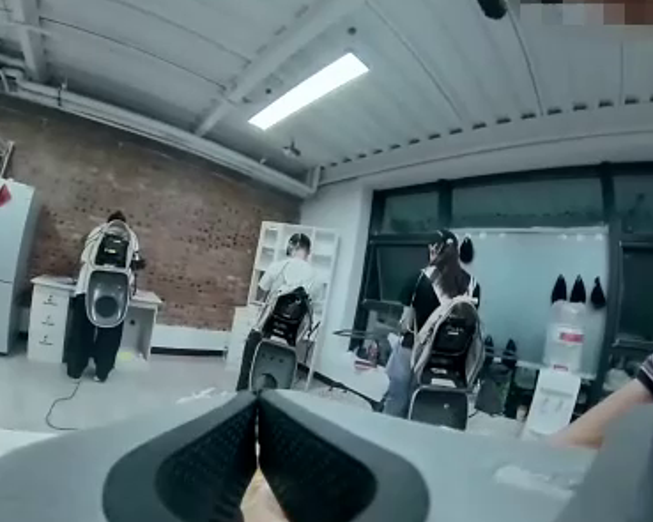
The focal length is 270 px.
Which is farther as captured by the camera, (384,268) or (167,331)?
(384,268)

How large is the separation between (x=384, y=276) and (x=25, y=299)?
4260 mm

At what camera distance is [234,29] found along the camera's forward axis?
1.55 meters

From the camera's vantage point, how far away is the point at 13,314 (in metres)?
1.32

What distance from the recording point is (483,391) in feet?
7.22

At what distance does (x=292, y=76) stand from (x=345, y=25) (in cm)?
71.6

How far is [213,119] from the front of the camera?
8.155ft

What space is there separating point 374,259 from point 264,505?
347.6 cm

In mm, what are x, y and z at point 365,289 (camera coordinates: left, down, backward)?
(-535, 384, -3711)

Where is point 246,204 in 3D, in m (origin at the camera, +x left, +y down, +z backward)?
(1.109, -0.815, -3.616)

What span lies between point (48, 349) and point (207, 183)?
2662 millimetres

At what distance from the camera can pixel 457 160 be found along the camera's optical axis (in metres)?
2.76

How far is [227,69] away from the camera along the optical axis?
6.549 feet

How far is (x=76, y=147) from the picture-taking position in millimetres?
1957

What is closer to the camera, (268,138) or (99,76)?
(99,76)

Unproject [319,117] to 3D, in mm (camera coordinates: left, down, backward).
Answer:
(27, -1552, -2724)

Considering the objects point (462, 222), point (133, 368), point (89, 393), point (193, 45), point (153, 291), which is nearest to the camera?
point (89, 393)

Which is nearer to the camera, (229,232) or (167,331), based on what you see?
(167,331)

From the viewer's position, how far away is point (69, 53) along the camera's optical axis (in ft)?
4.56

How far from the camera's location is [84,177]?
2051mm

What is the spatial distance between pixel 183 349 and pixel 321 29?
11.614ft

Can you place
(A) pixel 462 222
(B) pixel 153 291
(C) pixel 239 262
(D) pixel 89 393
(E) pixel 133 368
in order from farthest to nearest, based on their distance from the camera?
(C) pixel 239 262 > (A) pixel 462 222 > (B) pixel 153 291 > (E) pixel 133 368 > (D) pixel 89 393

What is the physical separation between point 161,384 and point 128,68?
124.18 inches
